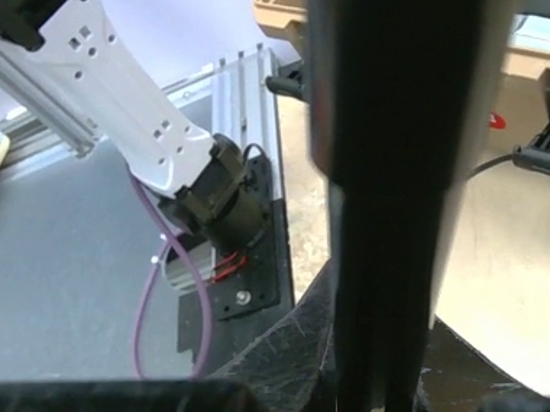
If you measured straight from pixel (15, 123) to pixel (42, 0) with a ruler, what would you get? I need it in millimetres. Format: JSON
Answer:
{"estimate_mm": 729}
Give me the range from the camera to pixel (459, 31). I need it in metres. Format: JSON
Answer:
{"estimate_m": 0.043}
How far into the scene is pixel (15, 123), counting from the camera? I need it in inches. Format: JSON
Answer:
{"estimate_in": 42.9}
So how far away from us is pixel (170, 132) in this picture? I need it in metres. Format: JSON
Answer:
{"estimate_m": 0.541}
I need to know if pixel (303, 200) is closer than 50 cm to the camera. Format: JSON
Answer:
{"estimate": false}
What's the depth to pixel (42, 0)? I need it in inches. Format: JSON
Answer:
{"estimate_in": 16.3}
